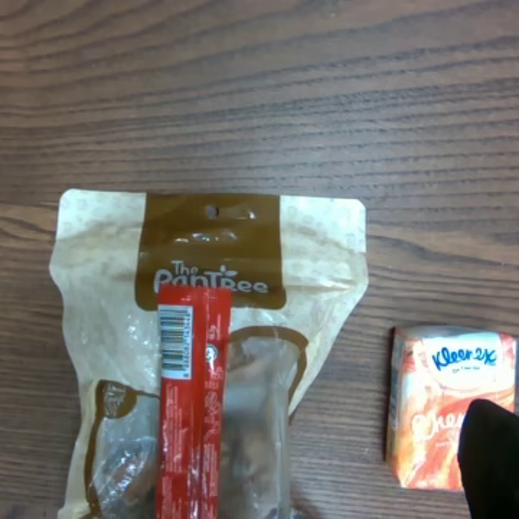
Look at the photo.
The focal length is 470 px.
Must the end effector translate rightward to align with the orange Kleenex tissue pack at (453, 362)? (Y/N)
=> Y
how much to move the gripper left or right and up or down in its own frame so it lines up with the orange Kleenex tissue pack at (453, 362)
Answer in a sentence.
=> The alignment correction needed for the orange Kleenex tissue pack at (453, 362) in the gripper's own frame is 0.115 m to the right and 0.066 m down.
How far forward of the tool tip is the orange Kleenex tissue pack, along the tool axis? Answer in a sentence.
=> The forward offset of the orange Kleenex tissue pack from the gripper's fingertips along the gripper's axis is 0.104 m.
